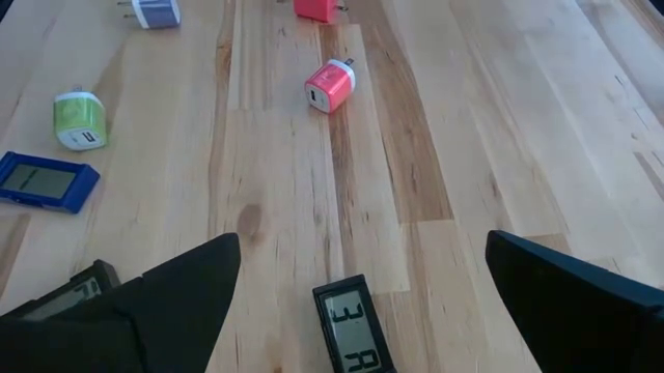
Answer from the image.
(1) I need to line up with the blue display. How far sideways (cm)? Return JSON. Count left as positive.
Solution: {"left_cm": 22.3}
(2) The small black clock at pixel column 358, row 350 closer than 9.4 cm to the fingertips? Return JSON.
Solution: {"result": false}
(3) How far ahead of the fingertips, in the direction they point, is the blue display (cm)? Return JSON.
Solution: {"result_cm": 12.9}
